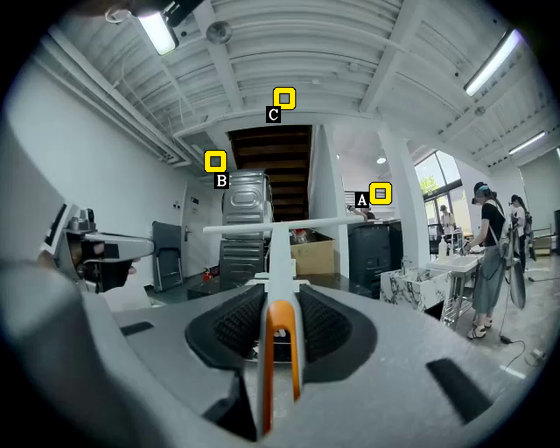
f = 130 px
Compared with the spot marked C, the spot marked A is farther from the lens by 3.52 m.
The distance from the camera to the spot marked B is 2.38 m.
